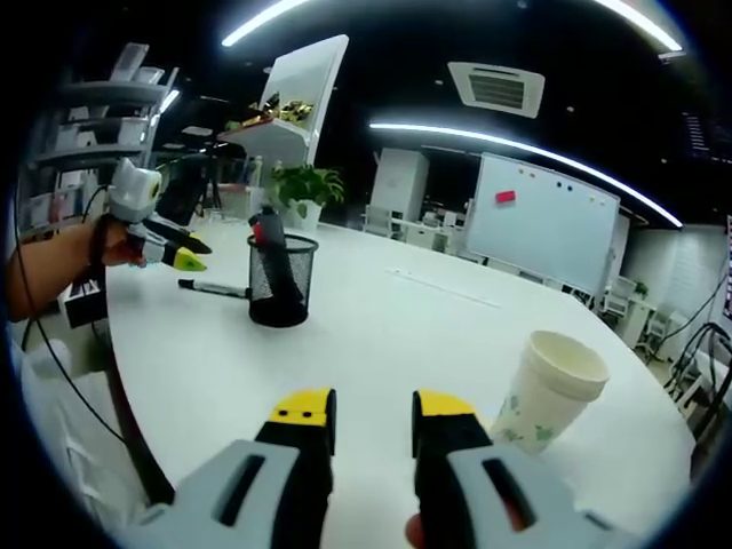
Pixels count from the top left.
the point at (302, 112) distance from lens (inches) = 45.2
deeper object, the point at (193, 320) vs the point at (321, 264) = point at (321, 264)
line length the point at (302, 112) to the point at (231, 97) (inches) = 131.8
less depth (the point at (453, 132) vs the point at (531, 231)) = point at (531, 231)
